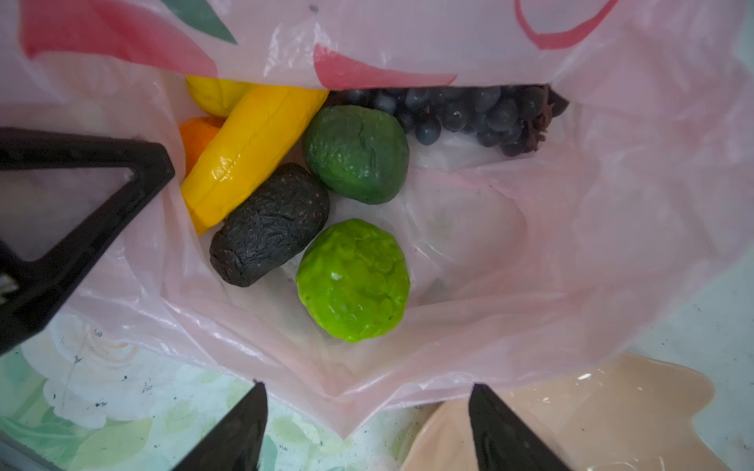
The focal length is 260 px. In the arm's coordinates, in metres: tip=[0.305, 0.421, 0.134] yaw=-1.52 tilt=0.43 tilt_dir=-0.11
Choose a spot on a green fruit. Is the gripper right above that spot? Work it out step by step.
Green fruit: pixel (352, 277)
Spot straight below the gripper: (359, 337)
Error right in the picture ≈ -0.004 m
Error up in the picture ≈ 0.034 m
Picture right, in the arm's axes = (cos(yaw), sin(yaw)) = (cos(-1.52), sin(-1.52)) = (0.051, -0.999)
Picture up, in the arm's axes = (-sin(yaw), cos(yaw)) = (0.999, 0.051)
Move = error right × picture right + error up × picture up = -0.004 × (0.051, -0.999) + 0.034 × (0.999, 0.051) = (0.034, 0.006) m
New position = tip + move = (0.305, 0.421) + (0.034, 0.006) = (0.339, 0.427) m
Length of the move = √(0.034² + 0.006²) = 0.035 m
Lined up (within 0.02 m)? 0.035 ≥ 0.02, so no
